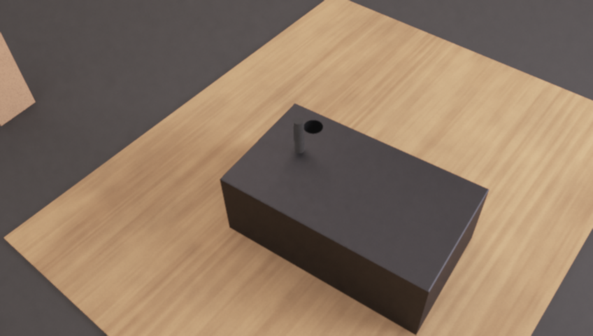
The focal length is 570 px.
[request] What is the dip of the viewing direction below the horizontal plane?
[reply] 49°
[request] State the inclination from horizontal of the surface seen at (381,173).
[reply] 0°
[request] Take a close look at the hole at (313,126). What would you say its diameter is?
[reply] 0.5 inches
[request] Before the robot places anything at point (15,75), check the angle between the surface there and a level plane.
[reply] 90°
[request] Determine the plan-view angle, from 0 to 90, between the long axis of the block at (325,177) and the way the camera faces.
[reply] 54°
